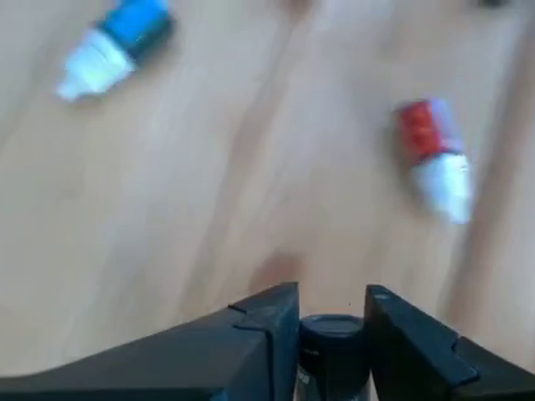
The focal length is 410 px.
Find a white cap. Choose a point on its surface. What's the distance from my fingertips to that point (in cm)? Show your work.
Where the fingertips would meet: at (338, 300), depth: about 10.9 cm
White cap: at (101, 65), depth: about 14.5 cm
Ahead = object depth - fingertip depth = 14.5 - 10.9 = 3.6 cm
Right of the fingertips: about -8.0 cm
Down from the fingertips: about -7.7 cm
Straight-line distance = sqrt(ahead^2 + right^2 + down^2) = sqrt(3.6^2 + (-8.0)^2 + (-7.7)^2) = 11.7 cm
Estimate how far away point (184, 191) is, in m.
0.156
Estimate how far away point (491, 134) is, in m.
0.179
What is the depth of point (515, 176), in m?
0.178
